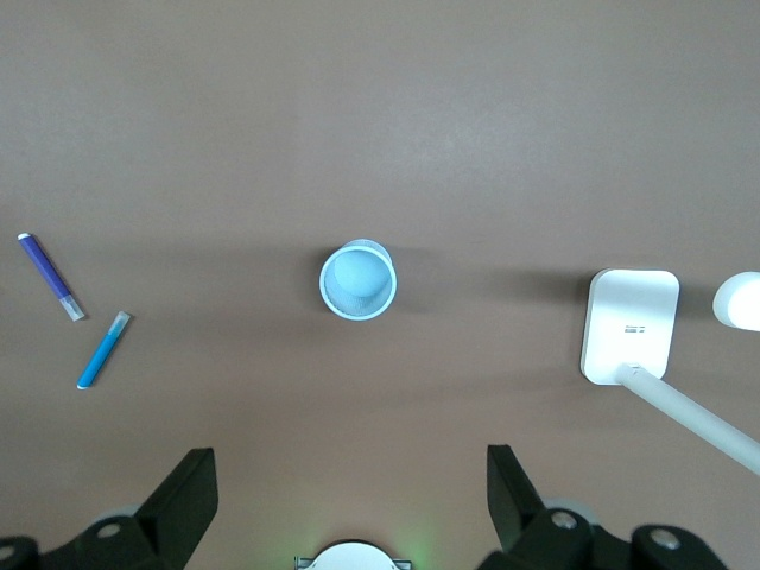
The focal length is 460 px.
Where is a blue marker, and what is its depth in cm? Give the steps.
Position in the image: (27, 240)
Endpoints: (22, 233), (79, 319)
Apparent size = sqrt((79 - 22)^2 + (319 - 233)^2) = 103 px
Real size ≈ 13.4 cm
Depth = focal length * real size / apparent size = 460 * 13.4 / 103 = 59.8 cm
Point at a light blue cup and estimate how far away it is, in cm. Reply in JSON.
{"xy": [358, 278], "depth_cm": 62.6}
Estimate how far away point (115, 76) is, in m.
0.576
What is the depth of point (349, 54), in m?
0.572
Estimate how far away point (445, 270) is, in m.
0.634
